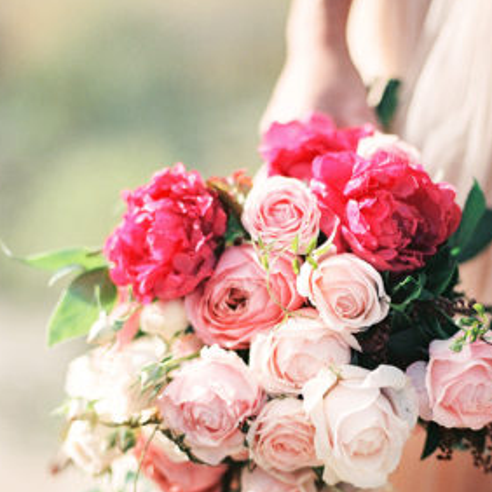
- width of the blush rose seen at [211, 403] in scene: 72 millimeters
- the blush rose seen at [211, 403] range from camera: 922 millimeters
- the cream rose seen at [360, 423] physical width: 71 millimeters
